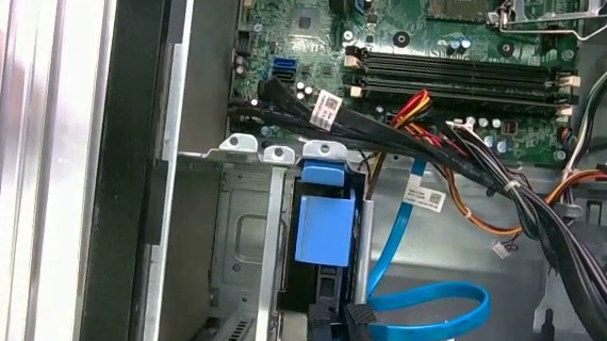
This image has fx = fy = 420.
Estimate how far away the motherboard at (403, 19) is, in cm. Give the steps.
Physical span ≈ 23.4 cm
Edge pixels: (241, 7), (570, 33)
Span in the image = √((570 - 241)² + (33 - 7)²) = 330 px
Distance from the camera = focal length · physical span / span in the image = 420 · 23.4 / 330 = 29.8 cm
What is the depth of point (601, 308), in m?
0.19
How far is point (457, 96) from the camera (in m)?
0.27
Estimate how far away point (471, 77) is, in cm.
29.7
